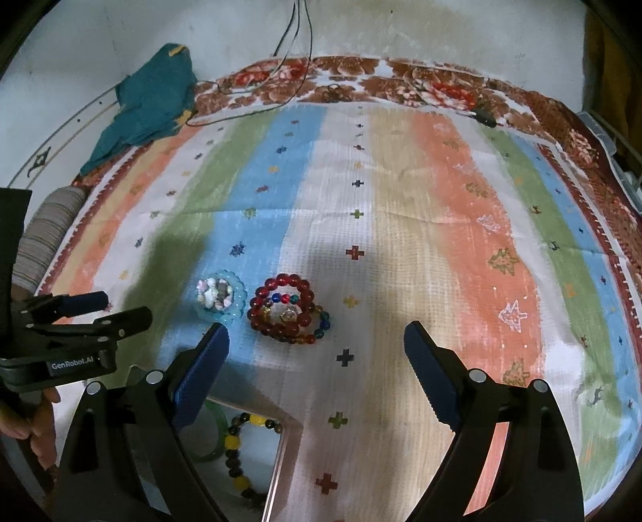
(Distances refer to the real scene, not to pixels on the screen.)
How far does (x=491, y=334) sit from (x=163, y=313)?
361 mm

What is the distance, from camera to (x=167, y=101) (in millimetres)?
581

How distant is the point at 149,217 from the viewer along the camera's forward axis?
1.129ft

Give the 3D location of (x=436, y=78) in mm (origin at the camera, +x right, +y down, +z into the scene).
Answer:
(361, -569, 545)

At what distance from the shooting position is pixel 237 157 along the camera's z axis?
1.368ft

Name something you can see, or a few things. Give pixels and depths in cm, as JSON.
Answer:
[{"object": "floral bedspread", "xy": [401, 80], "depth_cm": 56.8}]

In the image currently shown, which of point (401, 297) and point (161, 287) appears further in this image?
point (161, 287)

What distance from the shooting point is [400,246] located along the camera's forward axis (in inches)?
10.47

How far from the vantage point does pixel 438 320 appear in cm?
21.7

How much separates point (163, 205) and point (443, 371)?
44.8 cm

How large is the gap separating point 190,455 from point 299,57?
1.04 metres

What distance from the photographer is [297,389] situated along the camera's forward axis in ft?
0.64

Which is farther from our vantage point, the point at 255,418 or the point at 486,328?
the point at 486,328

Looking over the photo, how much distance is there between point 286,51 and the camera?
0.65 metres

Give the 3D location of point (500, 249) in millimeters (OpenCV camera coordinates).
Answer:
(229, -17, 252)

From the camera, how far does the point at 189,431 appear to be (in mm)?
166

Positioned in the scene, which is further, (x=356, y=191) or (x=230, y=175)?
(x=230, y=175)

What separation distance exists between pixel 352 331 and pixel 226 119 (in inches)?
24.05
